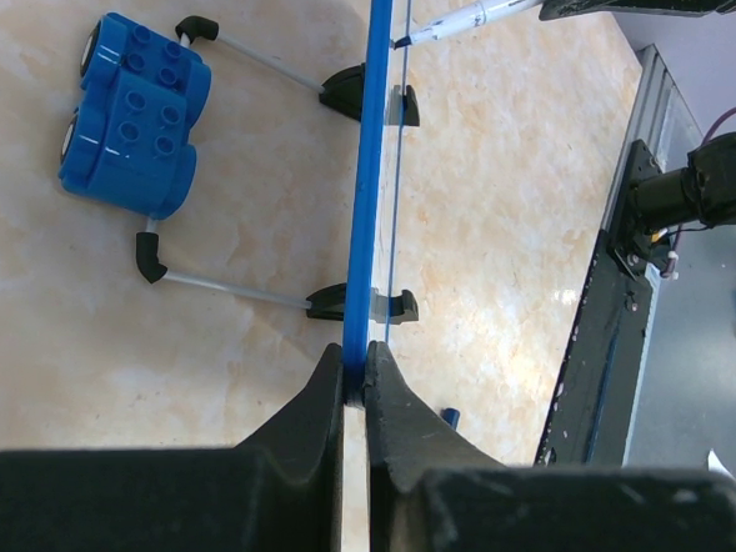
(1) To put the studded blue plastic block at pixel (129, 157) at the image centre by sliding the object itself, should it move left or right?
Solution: Right
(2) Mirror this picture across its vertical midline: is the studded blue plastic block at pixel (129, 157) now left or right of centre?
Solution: Right
